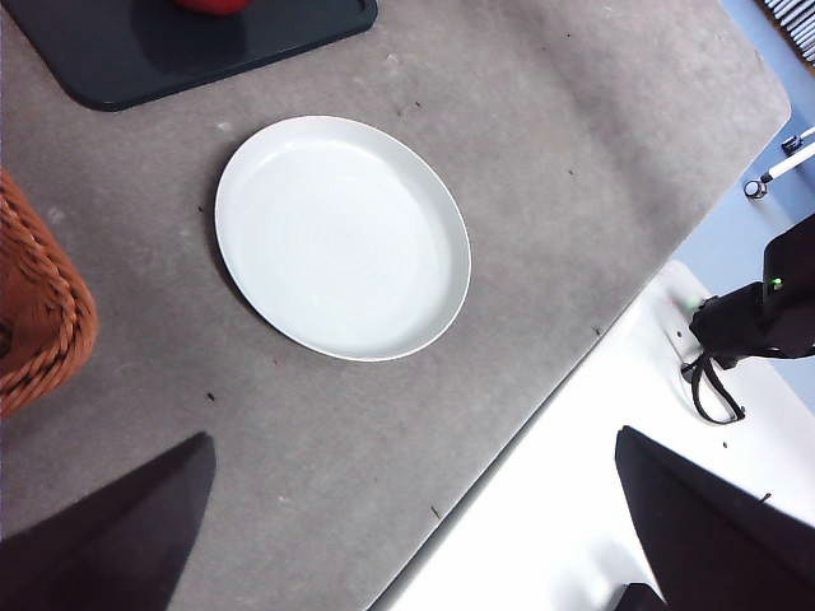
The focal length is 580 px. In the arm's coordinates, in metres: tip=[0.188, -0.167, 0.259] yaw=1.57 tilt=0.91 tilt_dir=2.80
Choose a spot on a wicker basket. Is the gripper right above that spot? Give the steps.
Wicker basket: pixel (49, 323)
Spot straight below the gripper: (247, 546)
Error right in the picture: about -0.111 m
Error up in the picture: about 0.086 m
Picture right, in the arm's axes = (cos(yaw), sin(yaw)) = (cos(1.57), sin(1.57)) = (0.001, 1.000)
Picture up, in the arm's axes = (-sin(yaw), cos(yaw)) = (-1.000, 0.001)
Move = error right * picture right + error up * picture up = -0.111 * (0.001, 1.000) + 0.086 * (-1.000, 0.001) = (-0.086, -0.111) m
Goal = tip + move = (0.188, -0.167) + (-0.086, -0.111) = (0.102, -0.278) m
Distance to move = sqrt((-0.086)^2 + (-0.111)^2) = 0.140 m
Lined up (within 0.02 m)? 0.140 >= 0.02, so no
